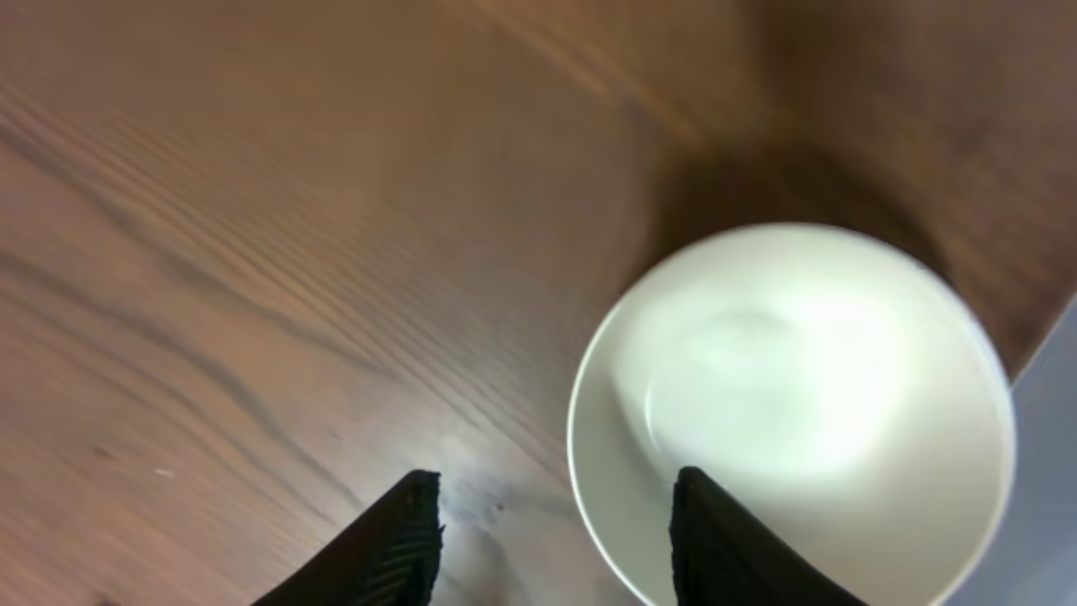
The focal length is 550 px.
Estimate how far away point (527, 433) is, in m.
0.28
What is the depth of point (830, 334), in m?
0.26
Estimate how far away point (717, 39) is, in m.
0.27
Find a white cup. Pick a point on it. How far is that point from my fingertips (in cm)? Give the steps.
Where the fingertips would meet: pixel (536, 497), depth ≈ 9.5 cm
White cup: pixel (791, 369), depth ≈ 26.8 cm
Forward = object depth − fingertip depth = 26.8 − 9.5 = 17.3 cm
Right of the fingertips ≈ 12.4 cm
Down from the fingertips ≈ -0.1 cm
Distance = √(forward² + right² + down²) = √(17.3² + 12.4² + (-0.1)²) = 21.3 cm
